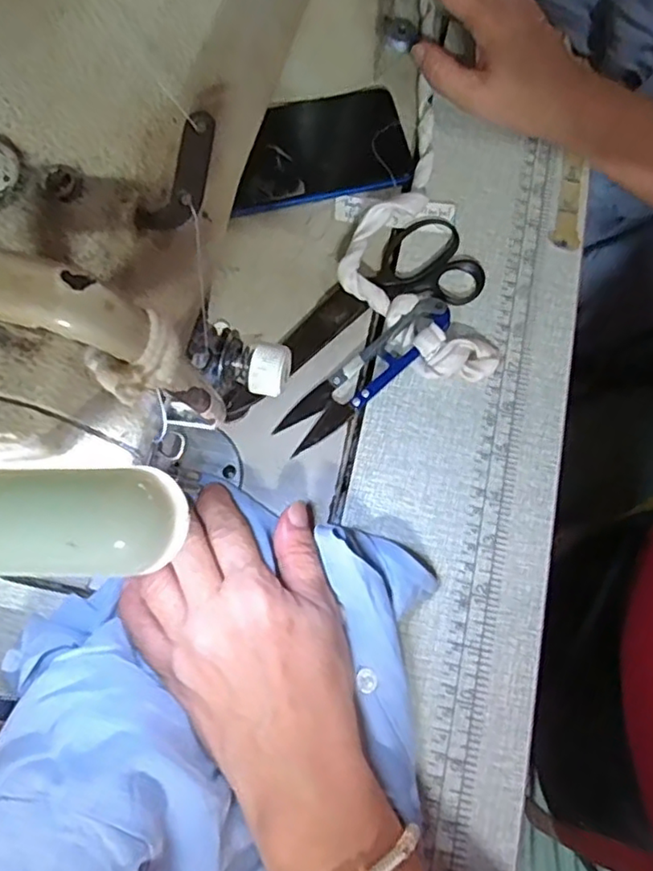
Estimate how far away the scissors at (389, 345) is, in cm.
36.2
